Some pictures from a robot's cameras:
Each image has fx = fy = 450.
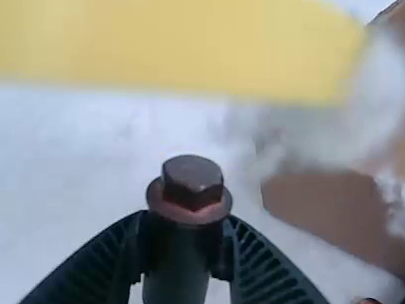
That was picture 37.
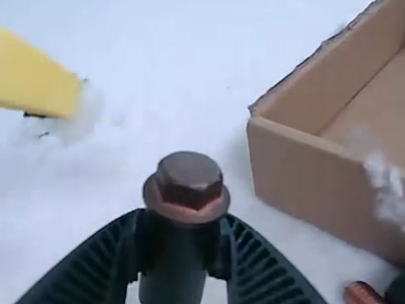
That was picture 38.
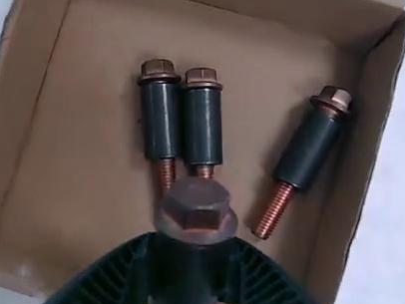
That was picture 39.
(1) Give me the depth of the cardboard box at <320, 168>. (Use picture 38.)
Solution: 14.9 centimetres
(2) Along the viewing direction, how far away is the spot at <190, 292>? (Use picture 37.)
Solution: 11.9 centimetres
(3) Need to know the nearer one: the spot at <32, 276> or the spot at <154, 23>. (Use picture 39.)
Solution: The spot at <32, 276>
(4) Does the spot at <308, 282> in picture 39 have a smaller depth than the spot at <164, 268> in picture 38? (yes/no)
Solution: No
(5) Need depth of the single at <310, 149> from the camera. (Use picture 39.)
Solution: 20.0 centimetres
